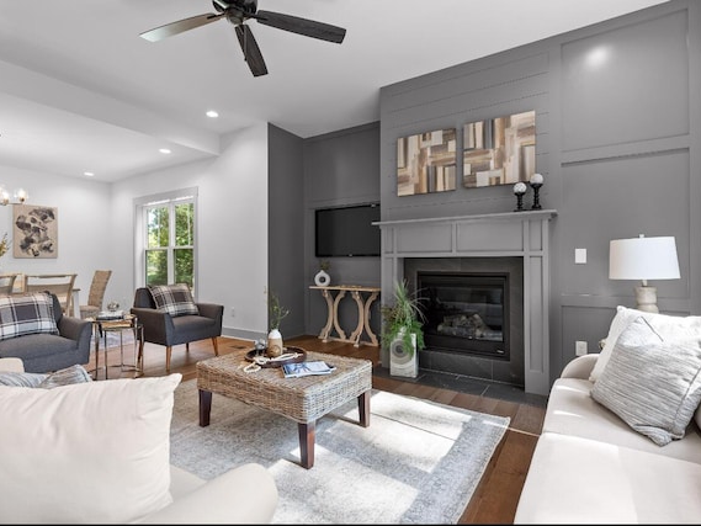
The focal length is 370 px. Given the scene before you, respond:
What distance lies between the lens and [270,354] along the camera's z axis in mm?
2321

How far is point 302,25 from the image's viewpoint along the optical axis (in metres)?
2.26

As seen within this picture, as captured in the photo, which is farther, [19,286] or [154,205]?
[154,205]

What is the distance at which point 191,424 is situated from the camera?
2245 millimetres

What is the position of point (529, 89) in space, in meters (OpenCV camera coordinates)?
(1.48, -1.44, 3.13)

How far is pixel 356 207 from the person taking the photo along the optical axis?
4.75 metres

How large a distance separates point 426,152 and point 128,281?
569cm

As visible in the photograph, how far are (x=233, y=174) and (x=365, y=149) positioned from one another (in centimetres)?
181

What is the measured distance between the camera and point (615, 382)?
1588 mm

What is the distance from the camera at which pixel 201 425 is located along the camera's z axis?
7.23 ft

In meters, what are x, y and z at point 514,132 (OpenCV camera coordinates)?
(1.36, -1.09, 3.15)

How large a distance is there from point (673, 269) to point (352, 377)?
1.98m

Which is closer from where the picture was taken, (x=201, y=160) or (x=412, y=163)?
(x=412, y=163)

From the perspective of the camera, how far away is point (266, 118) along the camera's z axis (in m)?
4.60

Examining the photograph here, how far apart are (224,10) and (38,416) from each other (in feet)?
7.78

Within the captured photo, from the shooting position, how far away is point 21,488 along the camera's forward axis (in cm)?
56

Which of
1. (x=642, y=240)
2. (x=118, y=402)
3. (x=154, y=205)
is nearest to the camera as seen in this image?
(x=118, y=402)

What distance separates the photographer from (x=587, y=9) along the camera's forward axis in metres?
2.72

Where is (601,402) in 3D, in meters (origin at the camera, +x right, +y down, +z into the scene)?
(1.08, 0.60, 1.63)

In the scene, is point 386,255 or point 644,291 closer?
point 644,291

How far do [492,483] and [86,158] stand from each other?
650cm

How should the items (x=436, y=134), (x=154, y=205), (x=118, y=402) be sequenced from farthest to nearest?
(x=154, y=205)
(x=436, y=134)
(x=118, y=402)

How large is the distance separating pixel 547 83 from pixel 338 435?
3.09 metres
